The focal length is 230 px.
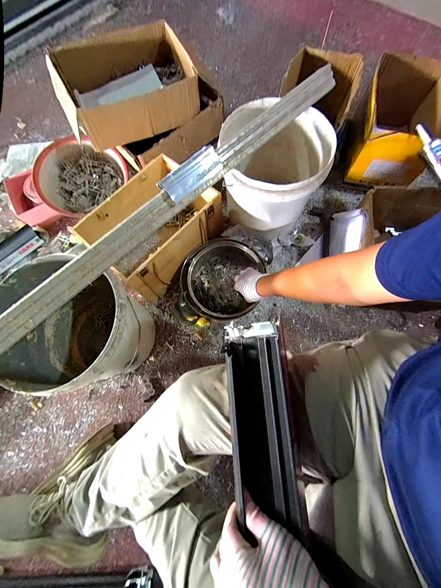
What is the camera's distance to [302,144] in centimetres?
71.2

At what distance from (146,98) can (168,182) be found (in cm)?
40.0

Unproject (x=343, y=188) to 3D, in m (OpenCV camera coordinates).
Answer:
(0.486, -0.419, 0.921)

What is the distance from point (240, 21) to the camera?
1327 mm

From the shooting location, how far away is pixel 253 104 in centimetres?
63.8

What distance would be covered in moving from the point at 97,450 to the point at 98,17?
6.847ft

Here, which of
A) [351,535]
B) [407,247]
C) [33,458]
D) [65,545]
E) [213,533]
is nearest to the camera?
[407,247]

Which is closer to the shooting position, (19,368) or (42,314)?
(42,314)

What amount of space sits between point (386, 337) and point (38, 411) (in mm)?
966

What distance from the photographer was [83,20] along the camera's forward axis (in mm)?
1278

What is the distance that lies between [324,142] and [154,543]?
39.25 inches

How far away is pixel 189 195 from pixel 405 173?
30.85 inches

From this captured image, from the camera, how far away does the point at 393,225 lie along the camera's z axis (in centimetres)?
80.9

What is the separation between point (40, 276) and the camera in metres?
0.56

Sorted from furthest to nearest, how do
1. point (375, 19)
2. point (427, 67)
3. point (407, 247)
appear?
1. point (375, 19)
2. point (427, 67)
3. point (407, 247)

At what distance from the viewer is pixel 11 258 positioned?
0.88m

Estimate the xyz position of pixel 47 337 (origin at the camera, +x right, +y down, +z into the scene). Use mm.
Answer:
(-480, 121, 642)

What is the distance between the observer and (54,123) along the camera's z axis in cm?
111.9

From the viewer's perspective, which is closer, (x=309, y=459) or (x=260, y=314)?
(x=309, y=459)

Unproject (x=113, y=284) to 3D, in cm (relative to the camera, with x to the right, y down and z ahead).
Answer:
(-23.2, -2.0, 50.4)

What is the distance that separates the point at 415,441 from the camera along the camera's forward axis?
0.26 meters

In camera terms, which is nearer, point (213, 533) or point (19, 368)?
point (213, 533)

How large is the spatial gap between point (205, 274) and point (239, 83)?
1092 millimetres
